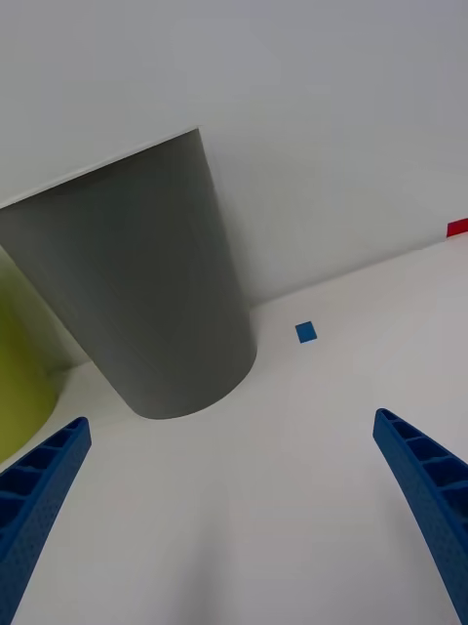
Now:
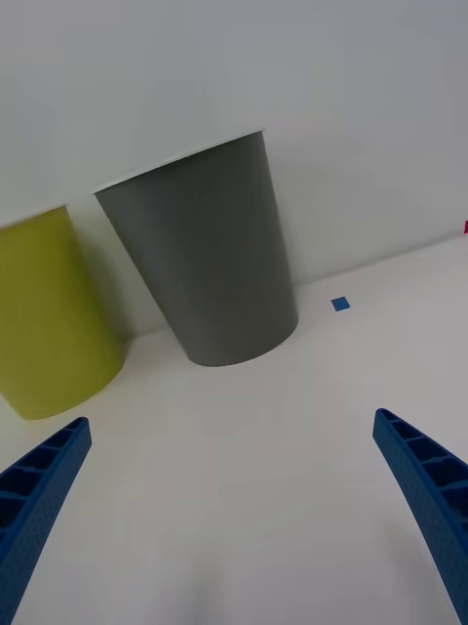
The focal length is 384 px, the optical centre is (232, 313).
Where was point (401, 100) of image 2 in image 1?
[372, 82]
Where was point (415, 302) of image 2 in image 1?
[392, 333]
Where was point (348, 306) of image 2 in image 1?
[314, 336]
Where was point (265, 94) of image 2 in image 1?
[208, 75]
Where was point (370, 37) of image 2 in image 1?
[335, 3]
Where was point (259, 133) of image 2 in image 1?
[195, 131]
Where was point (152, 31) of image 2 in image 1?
out of view
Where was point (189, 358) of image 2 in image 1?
[128, 404]
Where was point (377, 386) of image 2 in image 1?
[348, 464]
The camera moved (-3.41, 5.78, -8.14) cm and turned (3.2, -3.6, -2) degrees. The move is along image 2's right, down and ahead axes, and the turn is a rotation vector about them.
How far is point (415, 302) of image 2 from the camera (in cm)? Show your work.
Match in image 1: (392, 333)
Lens distortion: small
With the camera's turn undone = (392, 333) rotated by (-3.2, 3.6, 2) degrees = (421, 362)
Disparity in y = 362 - 302 = 60 px
Pixels from centre = 362 - 313 = 49 px
Depth = (focal length × move down - pixels from centre × move ahead) / disparity = (384 × 5.78 - 49 × (-8.14)) / 60 = (2219.52 - (-398.86)) / 60 = 2618.38 / 60 = 43.6 cm
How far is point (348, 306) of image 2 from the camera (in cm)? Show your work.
Match in image 1: (314, 336)
Lens distortion: small
With the camera's turn undone = (314, 336) rotated by (-3.2, 3.6, 2) degrees = (339, 361)
Disparity in y = 361 - 306 = 55 px
Pixels from centre = 361 - 313 = 48 px
Depth = (focal length × move down - pixels from centre × move ahead) / disparity = (384 × 5.78 - 48 × (-8.14)) / 55 = (2219.52 - (-390.72)) / 55 = 2610.24 / 55 = 47.5 cm
